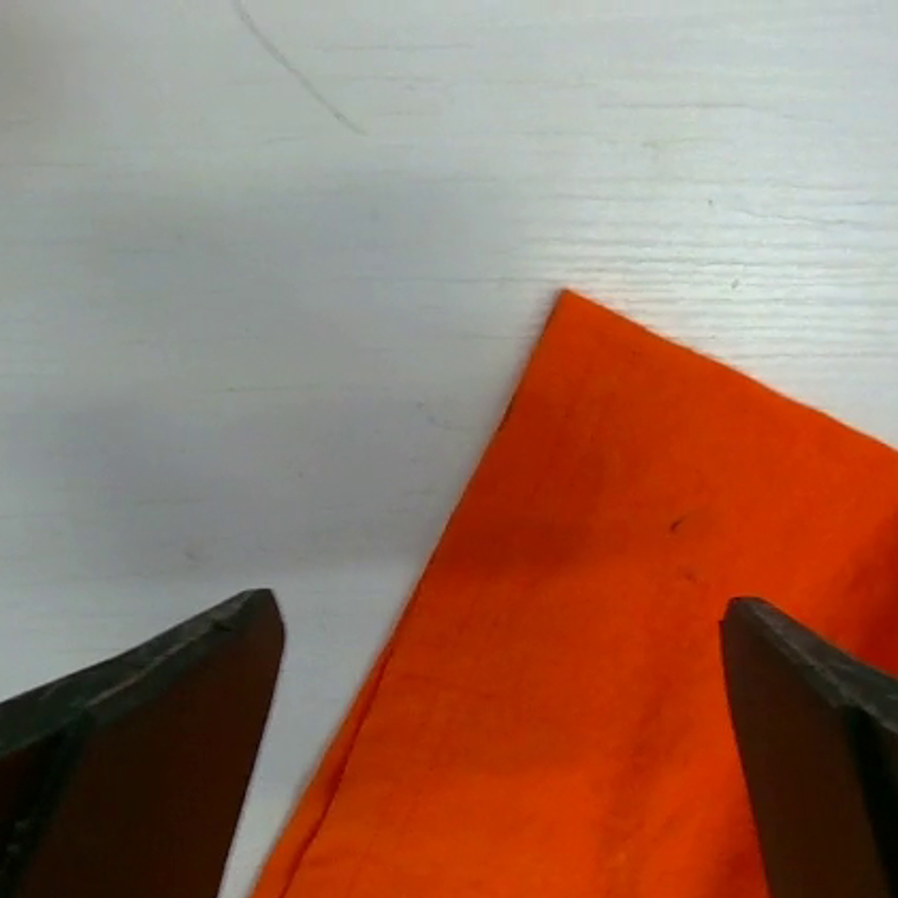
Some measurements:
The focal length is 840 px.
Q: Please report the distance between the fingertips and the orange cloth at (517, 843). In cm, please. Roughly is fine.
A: 10 cm.
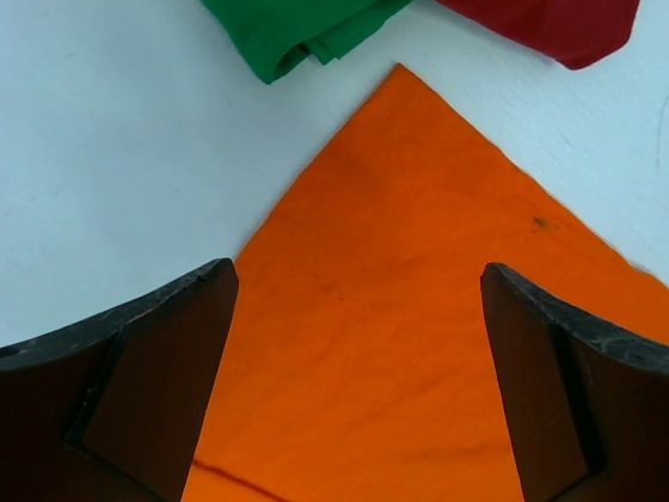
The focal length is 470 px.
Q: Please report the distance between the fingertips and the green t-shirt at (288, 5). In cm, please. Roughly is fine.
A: 11 cm.
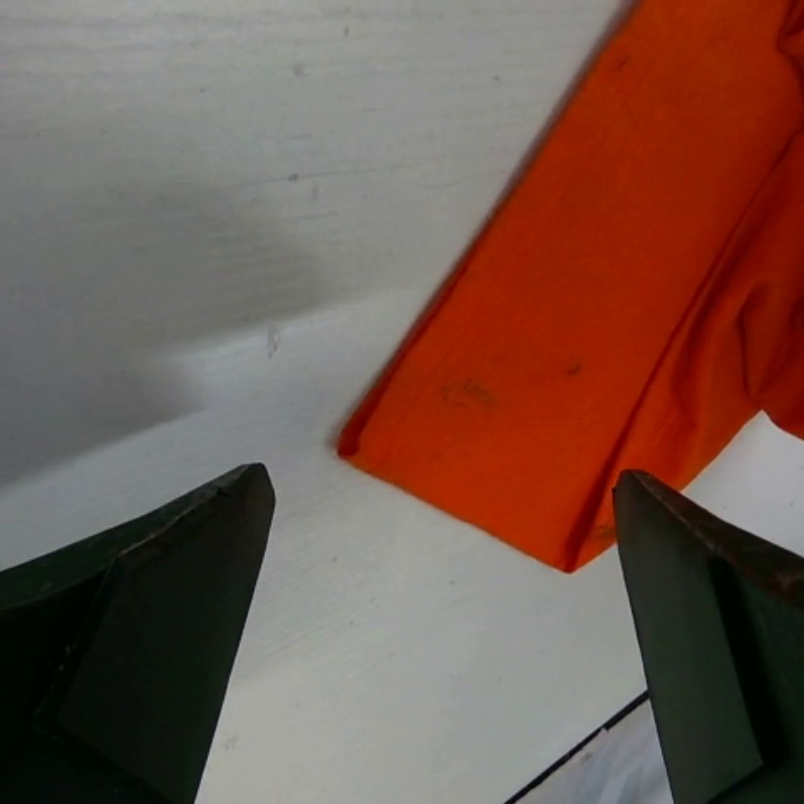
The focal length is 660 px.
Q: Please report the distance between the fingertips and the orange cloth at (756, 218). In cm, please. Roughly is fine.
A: 20 cm.
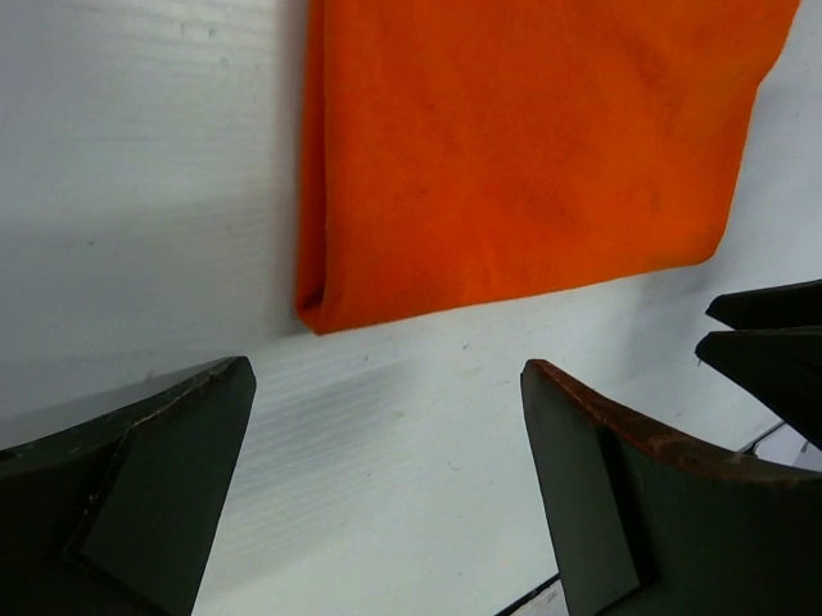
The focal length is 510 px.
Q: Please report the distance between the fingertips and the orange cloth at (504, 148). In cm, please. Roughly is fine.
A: 8 cm.
